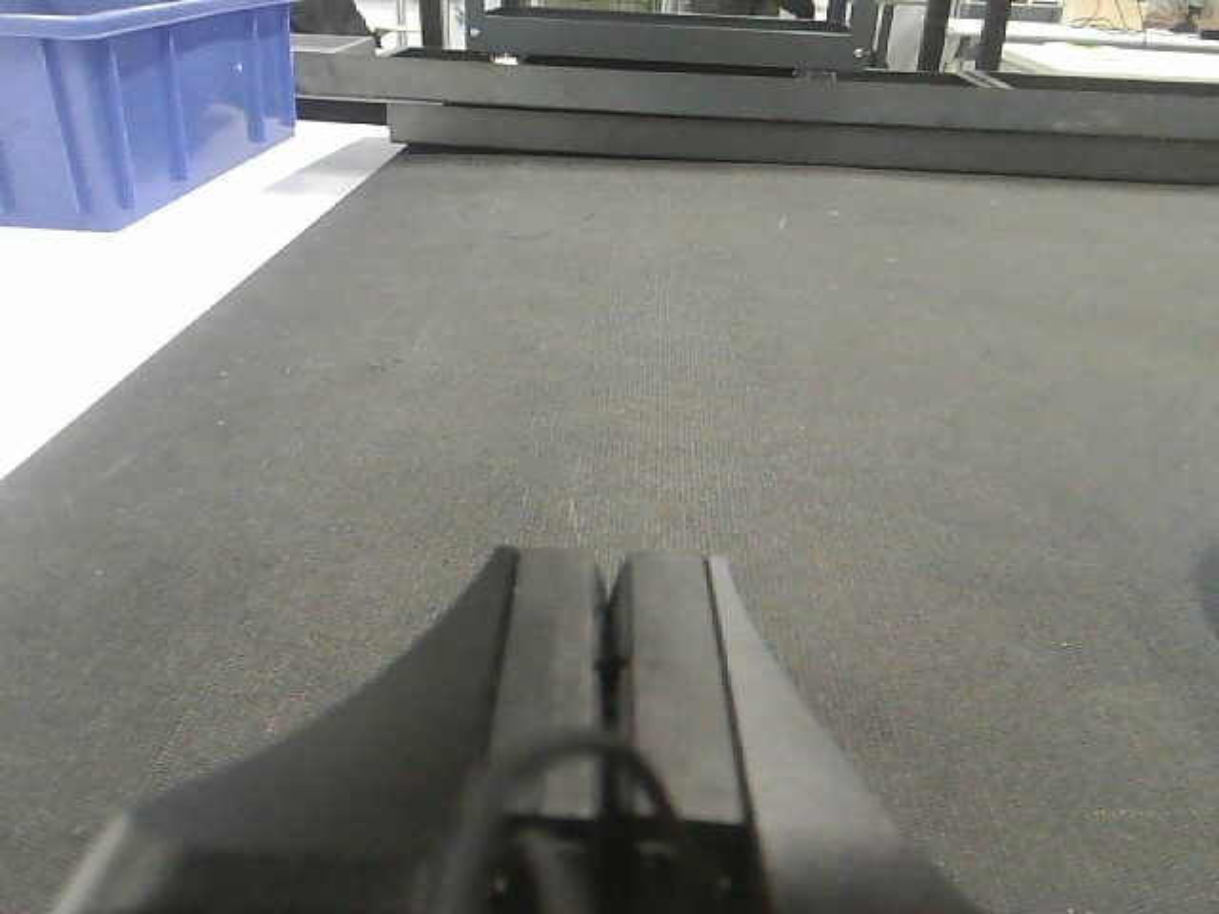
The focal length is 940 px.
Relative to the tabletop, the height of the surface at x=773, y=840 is 14.6 cm.
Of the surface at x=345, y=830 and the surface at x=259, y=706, the surface at x=259, y=706 is lower.
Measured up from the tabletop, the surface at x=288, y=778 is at 14.9 cm.
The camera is 20.4 cm above the tabletop.
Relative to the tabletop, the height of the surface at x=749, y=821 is 14.5 cm.
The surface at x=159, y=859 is 15.3 cm above the tabletop.
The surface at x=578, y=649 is 14.2 cm above the tabletop.
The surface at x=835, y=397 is 0.0 cm above the tabletop.
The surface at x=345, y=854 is 15.3 cm above the tabletop.
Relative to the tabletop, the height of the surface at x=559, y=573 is 14.0 cm.
